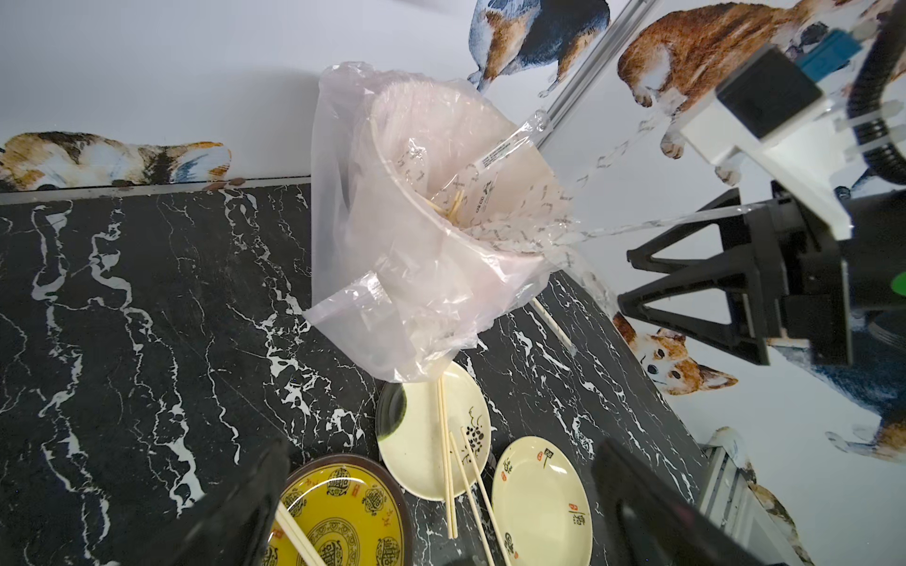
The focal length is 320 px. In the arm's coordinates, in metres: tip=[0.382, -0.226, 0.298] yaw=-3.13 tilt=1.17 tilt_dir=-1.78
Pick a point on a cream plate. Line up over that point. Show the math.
Cream plate: at (539, 500)
Where the gripper would land: (306, 509)
Error right in the picture ≈ 0.277 m
Error up in the picture ≈ 0.014 m
Picture right, in the arm's axes = (cos(yaw), sin(yaw)) = (cos(-3.13), sin(-3.13)) = (-1.000, -0.012)
Picture up, in the arm's axes = (-sin(yaw), cos(yaw)) = (0.012, -1.000)
Move = error right × picture right + error up × picture up = 0.277 × (-1.000, -0.012) + 0.014 × (0.012, -1.000) = (-0.277, -0.017) m
Goal = tip + move = (0.382, -0.226) + (-0.277, -0.017) = (0.105, -0.243) m
Distance to move = √((-0.277)² + (-0.017)²) = 0.278 m
Lined up already (within 0.02 m)? 0.278 ≥ 0.02, so no
